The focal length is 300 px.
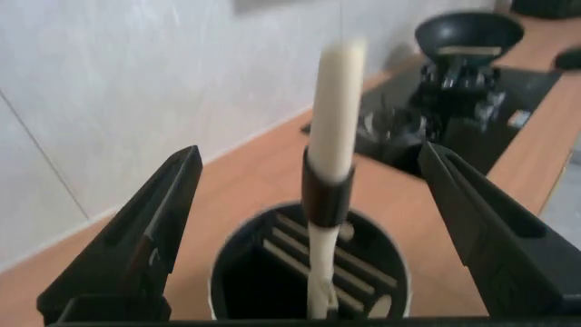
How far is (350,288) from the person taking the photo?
0.643ft

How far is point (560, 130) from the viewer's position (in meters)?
0.665

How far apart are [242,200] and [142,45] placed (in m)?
0.338

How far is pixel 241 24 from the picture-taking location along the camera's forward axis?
655 millimetres

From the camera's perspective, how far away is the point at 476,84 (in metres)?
0.824

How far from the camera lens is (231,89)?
69.9 centimetres

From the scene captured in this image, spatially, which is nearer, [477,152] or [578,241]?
[477,152]

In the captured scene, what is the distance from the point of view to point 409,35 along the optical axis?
118.7 centimetres

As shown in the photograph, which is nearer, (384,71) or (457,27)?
(457,27)

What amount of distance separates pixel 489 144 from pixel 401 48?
2.249 ft

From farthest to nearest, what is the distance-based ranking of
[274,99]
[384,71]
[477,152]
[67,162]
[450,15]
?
[384,71], [450,15], [274,99], [477,152], [67,162]

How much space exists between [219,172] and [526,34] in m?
1.341

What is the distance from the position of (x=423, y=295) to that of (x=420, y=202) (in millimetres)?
187

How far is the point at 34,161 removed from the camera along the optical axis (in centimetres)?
49.3

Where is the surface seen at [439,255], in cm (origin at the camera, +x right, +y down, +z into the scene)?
(22.2, 13.0, 43.4)

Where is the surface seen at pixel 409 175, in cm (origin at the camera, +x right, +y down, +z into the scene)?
(24.1, 1.7, 59.3)

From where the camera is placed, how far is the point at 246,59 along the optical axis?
0.699m

